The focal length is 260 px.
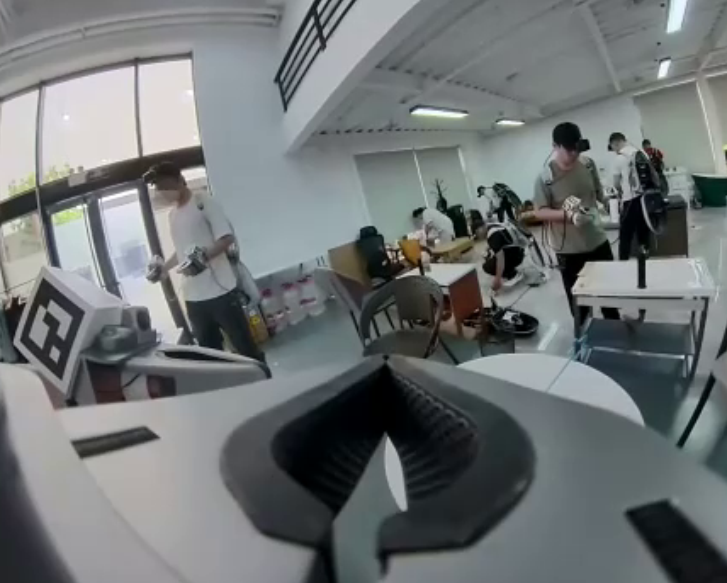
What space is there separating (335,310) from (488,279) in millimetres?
2234

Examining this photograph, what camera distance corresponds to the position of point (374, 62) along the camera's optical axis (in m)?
1.57

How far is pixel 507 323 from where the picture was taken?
2.18 m

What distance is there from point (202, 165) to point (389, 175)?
3.30 metres

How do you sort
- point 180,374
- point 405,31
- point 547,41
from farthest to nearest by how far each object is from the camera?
1. point 547,41
2. point 405,31
3. point 180,374

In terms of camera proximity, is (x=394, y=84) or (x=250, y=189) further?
(x=250, y=189)

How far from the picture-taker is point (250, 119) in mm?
3211

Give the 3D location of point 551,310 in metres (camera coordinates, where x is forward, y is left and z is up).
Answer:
(2.260, -1.901, -0.276)

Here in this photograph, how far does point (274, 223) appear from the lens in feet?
12.28

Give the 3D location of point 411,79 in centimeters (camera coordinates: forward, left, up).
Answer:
(225.3, -51.7, 242.2)

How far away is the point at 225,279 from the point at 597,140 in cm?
635.9

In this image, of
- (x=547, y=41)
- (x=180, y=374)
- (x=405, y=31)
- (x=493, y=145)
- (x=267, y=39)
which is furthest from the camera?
(x=493, y=145)

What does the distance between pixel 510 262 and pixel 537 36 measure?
2.83m

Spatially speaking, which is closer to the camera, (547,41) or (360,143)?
(547,41)

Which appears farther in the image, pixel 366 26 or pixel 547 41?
pixel 547 41

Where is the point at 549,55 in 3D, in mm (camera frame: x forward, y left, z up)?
(1822, -2349, 2886)

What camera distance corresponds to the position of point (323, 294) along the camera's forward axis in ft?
11.88

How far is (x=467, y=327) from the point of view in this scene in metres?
2.32

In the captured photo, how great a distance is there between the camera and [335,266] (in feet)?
13.95

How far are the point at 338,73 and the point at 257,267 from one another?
2.85 metres

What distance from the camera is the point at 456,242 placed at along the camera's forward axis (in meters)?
4.70

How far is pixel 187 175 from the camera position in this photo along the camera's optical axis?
3.17 m

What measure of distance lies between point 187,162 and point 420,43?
353.4 cm
